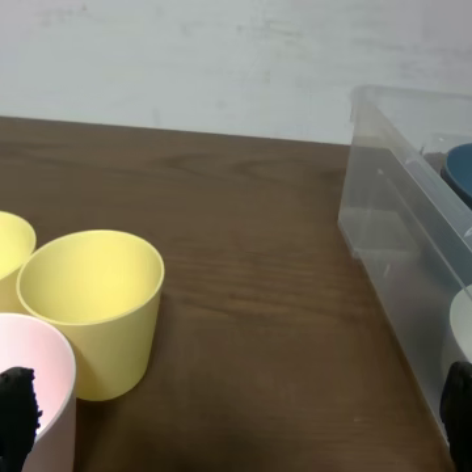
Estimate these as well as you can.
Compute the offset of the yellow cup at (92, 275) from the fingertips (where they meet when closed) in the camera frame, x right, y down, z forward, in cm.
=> (-8.9, -0.9, 17.9)
